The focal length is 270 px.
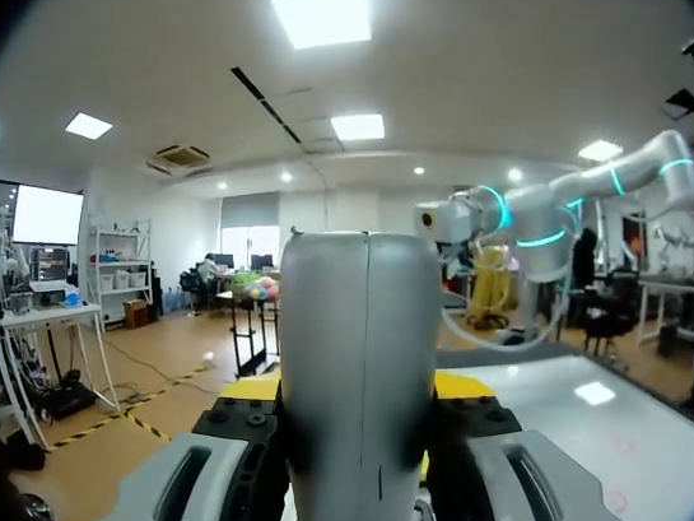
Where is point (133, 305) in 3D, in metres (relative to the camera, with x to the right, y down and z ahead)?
(-3.286, 0.683, 3.130)

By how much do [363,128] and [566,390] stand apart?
3.27 m

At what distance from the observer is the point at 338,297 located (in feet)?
0.23

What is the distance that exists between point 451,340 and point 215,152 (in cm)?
410.7

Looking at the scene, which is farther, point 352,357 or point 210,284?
point 210,284

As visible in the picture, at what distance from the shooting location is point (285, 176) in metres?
4.49

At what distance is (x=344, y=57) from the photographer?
5.761 ft

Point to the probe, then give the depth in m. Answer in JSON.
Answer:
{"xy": [362, 350], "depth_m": 0.069}

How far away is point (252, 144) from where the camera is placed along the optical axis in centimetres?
335.8

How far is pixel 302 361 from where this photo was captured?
0.07 meters

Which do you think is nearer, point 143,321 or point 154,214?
point 143,321

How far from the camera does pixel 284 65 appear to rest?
5.915 feet

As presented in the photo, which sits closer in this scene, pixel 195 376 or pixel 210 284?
pixel 195 376

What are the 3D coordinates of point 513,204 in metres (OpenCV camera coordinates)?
(0.305, -0.103, 0.420)

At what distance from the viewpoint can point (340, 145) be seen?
3609mm

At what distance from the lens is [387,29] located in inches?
55.47

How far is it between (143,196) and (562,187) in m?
5.33

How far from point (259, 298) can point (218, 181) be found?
136.38 inches
